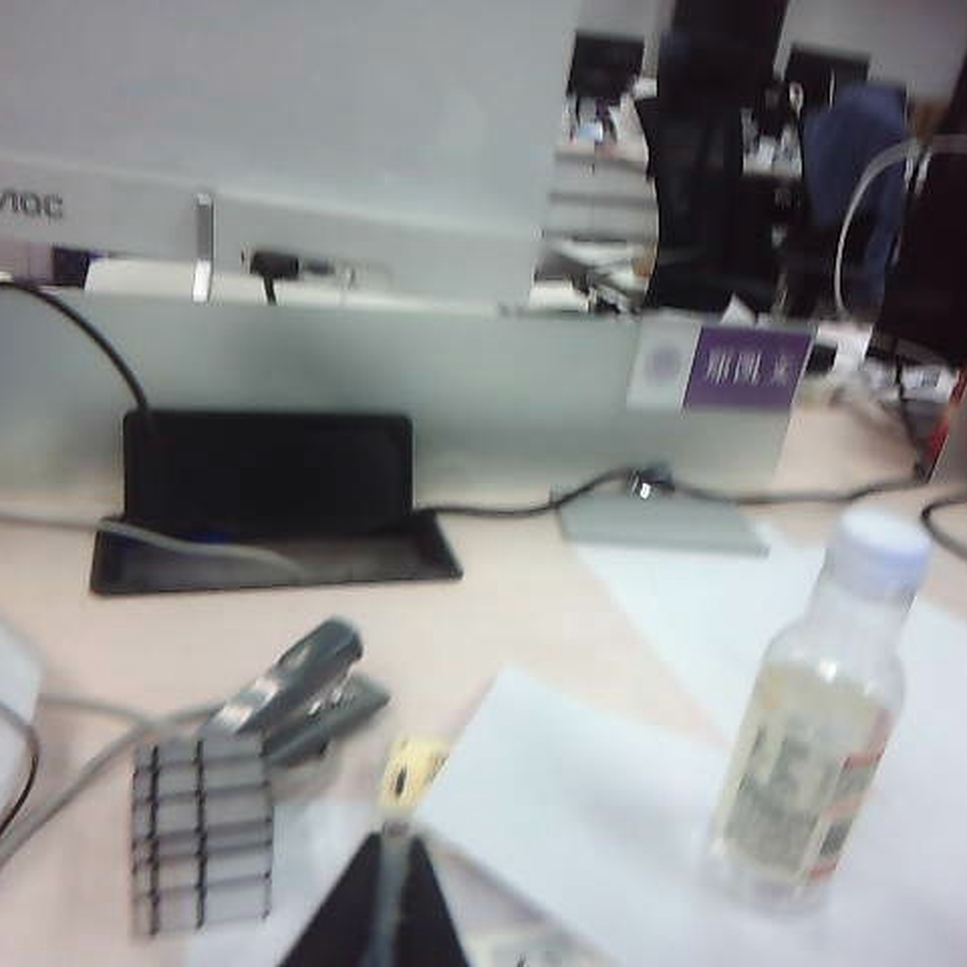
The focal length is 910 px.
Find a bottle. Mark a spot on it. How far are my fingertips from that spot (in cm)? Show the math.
Where the fingertips would meet: at (393, 852), depth ≈ 9.5 cm
Bottle: at (824, 704), depth ≈ 41.1 cm
Ahead = object depth - fingertip depth = 41.1 - 9.5 = 31.6 cm
Right of the fingertips ≈ 16.3 cm
Down from the fingertips ≈ 6.0 cm
Distance = √(ahead² + right² + down²) = √(31.6² + 16.3² + 6.0²) = 36.1 cm
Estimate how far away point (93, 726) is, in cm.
51.1
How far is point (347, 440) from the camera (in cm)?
75.5
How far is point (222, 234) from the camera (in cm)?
84.8
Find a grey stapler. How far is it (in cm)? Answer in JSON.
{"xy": [307, 700], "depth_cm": 49.5}
